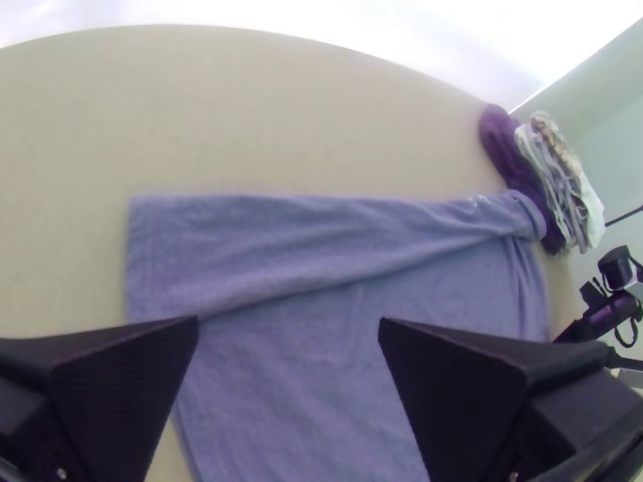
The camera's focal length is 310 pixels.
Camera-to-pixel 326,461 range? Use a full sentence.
Seen from the camera, pixel 326,461 lies at a depth of 8.5 in.
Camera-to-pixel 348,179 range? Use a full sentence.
Seen from the camera, pixel 348,179 lies at a depth of 12.8 in.
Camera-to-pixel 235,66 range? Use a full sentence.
Seen from the camera, pixel 235,66 lies at a depth of 12.2 in.
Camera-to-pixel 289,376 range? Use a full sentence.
Seen from the camera, pixel 289,376 lies at a depth of 8.9 in.
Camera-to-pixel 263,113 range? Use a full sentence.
Seen from the camera, pixel 263,113 lies at a depth of 11.9 in.
